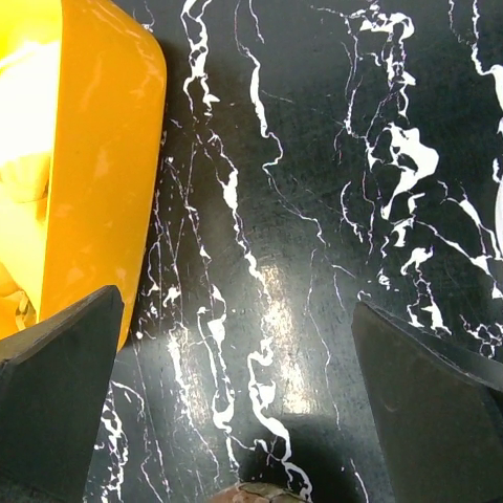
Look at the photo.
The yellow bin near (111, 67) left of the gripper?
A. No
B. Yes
B

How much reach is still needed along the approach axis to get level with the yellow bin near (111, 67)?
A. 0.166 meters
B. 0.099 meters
A

